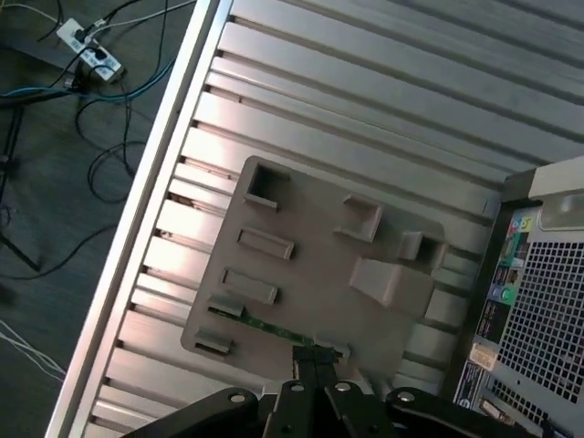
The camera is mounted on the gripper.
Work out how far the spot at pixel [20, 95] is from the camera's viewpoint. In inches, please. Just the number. 41.6
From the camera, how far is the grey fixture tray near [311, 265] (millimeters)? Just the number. 365
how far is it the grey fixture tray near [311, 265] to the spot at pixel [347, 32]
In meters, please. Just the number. 0.248
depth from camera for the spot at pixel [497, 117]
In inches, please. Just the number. 15.0
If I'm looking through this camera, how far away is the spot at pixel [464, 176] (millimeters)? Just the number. 382
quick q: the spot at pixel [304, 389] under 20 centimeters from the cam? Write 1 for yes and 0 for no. 1
